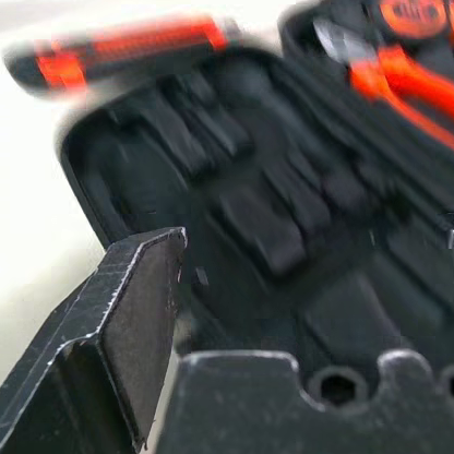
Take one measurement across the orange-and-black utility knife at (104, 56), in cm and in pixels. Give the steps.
Physical size: about 14.7 cm
Edge pixels: (11, 73), (238, 32)
Apparent size = sqrt((238 - 11)^2 + (73 - 32)^2) = 231 px
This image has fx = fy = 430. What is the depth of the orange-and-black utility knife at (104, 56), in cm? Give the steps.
Distance from the camera = focal length * physical size / apparent size = 430 * 14.7 / 231 = 27.4 cm
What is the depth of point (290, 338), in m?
0.186
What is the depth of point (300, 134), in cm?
23.9
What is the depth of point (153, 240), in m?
0.083
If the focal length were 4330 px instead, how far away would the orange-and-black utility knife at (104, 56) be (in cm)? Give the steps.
Distance from the camera = focal length * physical size / apparent size = 4330 * 14.7 / 231 = 275.5 cm
